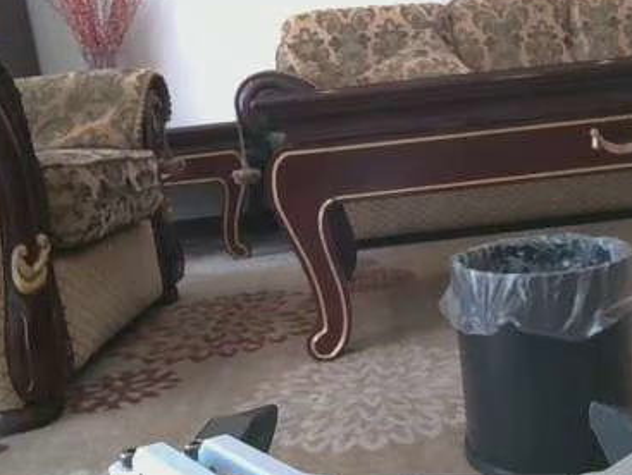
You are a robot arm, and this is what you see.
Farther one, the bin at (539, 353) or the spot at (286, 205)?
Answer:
The spot at (286, 205) is deeper.
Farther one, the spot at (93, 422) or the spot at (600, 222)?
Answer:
The spot at (600, 222) is deeper.
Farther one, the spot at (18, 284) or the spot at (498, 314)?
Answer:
The spot at (18, 284) is deeper.
